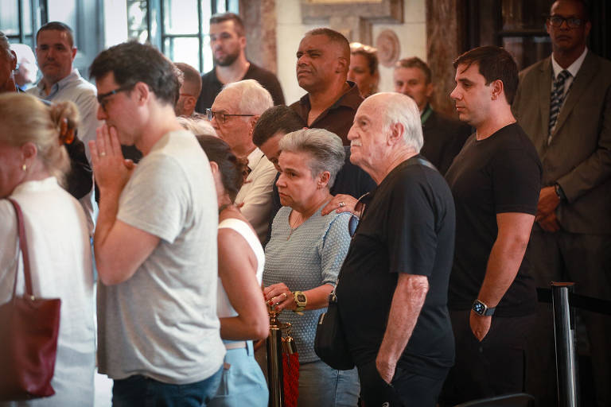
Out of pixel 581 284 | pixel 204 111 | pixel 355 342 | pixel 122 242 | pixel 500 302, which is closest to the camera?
pixel 122 242

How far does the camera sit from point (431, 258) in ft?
15.1

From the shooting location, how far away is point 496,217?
5.67 meters

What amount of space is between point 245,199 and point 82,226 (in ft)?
10.0

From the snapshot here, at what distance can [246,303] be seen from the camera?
3994mm

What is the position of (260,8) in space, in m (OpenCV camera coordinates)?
(-0.34, -1.47, 11.95)

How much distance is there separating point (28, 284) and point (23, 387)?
218 millimetres

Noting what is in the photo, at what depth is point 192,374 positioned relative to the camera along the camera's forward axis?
359 centimetres

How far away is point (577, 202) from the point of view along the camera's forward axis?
8211 millimetres

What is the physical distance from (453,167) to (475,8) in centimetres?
494

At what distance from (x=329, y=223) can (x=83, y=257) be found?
2017 millimetres

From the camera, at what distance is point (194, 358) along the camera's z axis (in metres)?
3.59

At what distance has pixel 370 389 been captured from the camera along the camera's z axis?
4633mm

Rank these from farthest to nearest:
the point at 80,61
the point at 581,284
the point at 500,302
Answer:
1. the point at 80,61
2. the point at 581,284
3. the point at 500,302

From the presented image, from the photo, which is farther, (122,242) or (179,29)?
(179,29)

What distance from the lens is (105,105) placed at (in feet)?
11.9

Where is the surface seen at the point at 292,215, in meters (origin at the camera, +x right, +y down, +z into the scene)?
(-0.05, 0.04, 5.91)

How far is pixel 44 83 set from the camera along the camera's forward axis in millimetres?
9297

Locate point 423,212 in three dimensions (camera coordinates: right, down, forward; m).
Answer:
(0.34, 0.03, 4.56)

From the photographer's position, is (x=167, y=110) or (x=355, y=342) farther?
(x=355, y=342)

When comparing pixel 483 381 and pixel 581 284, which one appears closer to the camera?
pixel 483 381

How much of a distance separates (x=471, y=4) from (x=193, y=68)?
2.80 meters

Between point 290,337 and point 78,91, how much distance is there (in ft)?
12.6
